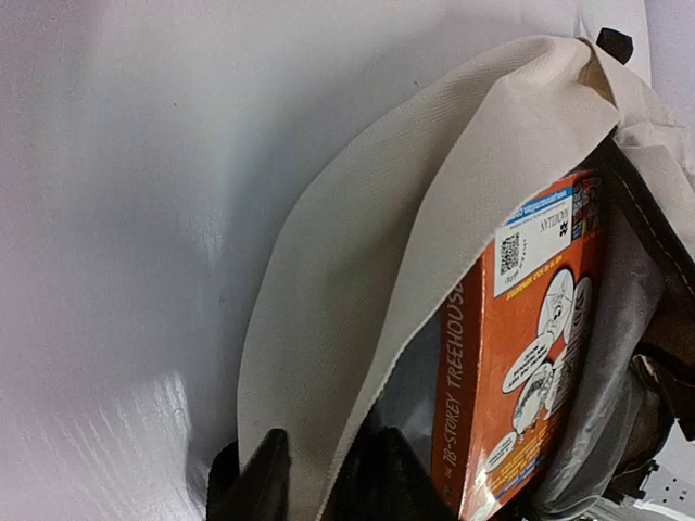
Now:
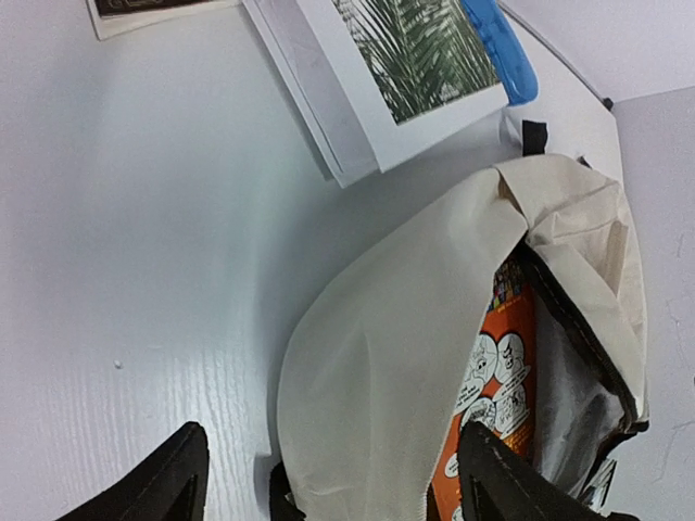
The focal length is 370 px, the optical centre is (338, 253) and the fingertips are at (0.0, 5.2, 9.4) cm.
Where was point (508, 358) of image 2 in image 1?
[578, 311]
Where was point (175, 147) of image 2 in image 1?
out of view
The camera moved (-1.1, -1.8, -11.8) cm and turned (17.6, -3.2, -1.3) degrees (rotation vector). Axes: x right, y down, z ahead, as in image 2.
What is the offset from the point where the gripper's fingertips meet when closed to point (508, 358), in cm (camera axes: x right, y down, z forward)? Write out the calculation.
Match in image 1: (578, 311)
Lens distortion: large, but it has little effect on this depth
With the camera's turn undone = (578, 311) rotated by (-17.6, 3.2, 1.3) degrees = (634, 450)
Shift in x = 634 − 508 = 126 px
Pixels from centre = 634 − 338 = 296 px
Depth = (focal length × move right − pixels from centre × move ahead) ÷ shift = (370 × (-1.1) − 296 × (-11.8)) ÷ 126 = (-407 − (-3492.8)) ÷ 126 = 3085.8 ÷ 126 = 24.5 cm
Right of the camera ≈ 12.6 cm
Down from the camera ≈ 7.7 cm
From the fingertips = (right, down, depth) − fingertips = (12.6, 7.7, 24.5) − (0.0, 5.2, 9.4) = (12.6, 2.5, 15.1) cm
Between the fingers? no
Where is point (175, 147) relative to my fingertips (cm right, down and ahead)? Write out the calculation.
Match in image 1: out of view, so can't triangulate
Estimated depth ≈ 17.6 cm
Right of the camera ≈ -8.5 cm
Down from the camera ≈ -5.6 cm
From the fingertips = (right, down, depth) − fingertips = (-8.5, -5.6, 17.6) − (0.0, 5.2, 9.4) = (-8.5, -10.8, 8.2) cm
Between the fingers? no
